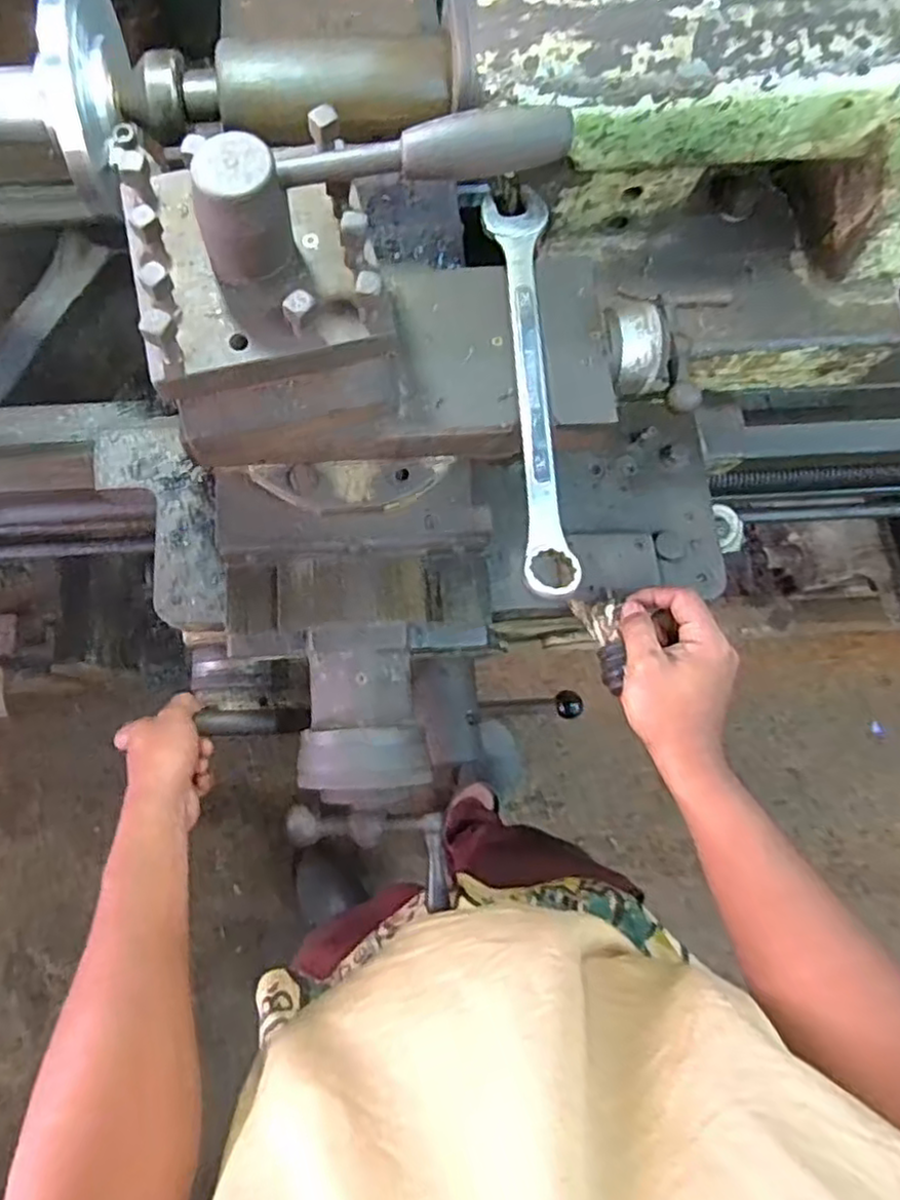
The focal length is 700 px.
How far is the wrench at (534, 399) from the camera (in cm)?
49.5
